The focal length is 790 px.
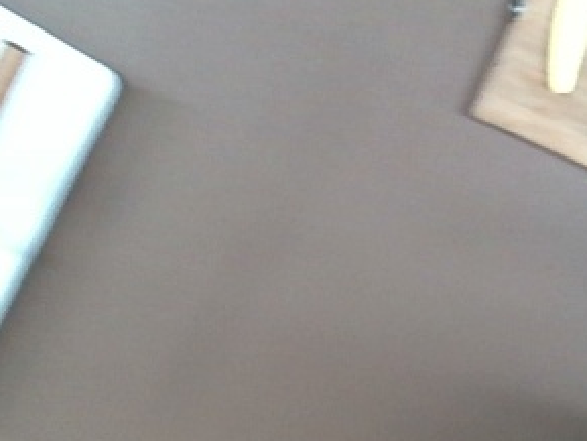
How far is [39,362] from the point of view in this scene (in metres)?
0.525

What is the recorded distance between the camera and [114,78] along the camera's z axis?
1.599 feet

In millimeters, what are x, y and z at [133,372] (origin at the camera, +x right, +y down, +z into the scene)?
(-103, 100, 524)

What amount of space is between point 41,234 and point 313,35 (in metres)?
0.208

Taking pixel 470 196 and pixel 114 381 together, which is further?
pixel 114 381

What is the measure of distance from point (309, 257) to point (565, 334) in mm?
179

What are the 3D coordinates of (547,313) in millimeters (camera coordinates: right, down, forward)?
(168, 62, 505)

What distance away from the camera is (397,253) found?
502 millimetres

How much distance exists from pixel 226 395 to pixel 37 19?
10.13 inches

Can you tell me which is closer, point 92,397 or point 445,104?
point 445,104

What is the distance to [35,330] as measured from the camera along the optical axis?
52.1cm

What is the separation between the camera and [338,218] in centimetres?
50.1

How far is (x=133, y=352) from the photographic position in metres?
0.522

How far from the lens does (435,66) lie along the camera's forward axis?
48.1 cm

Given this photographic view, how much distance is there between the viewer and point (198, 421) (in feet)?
1.734

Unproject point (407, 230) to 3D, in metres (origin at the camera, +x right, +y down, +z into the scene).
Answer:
(0.073, 0.007, 0.500)

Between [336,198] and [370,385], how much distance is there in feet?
0.419

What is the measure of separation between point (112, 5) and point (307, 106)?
12.7 centimetres

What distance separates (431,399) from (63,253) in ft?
0.836

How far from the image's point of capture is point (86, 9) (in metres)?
0.485
